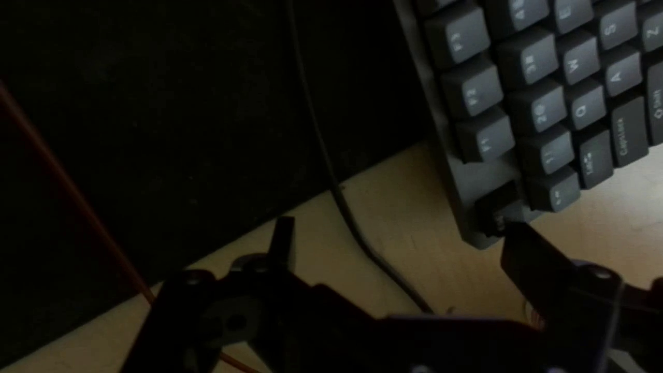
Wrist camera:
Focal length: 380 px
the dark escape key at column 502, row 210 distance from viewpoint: 5.8 inches
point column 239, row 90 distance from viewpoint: 5.6 inches
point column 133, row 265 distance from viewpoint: 6.2 inches
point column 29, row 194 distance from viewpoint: 5.5 inches
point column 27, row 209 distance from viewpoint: 5.6 inches
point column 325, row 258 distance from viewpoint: 7.0 inches
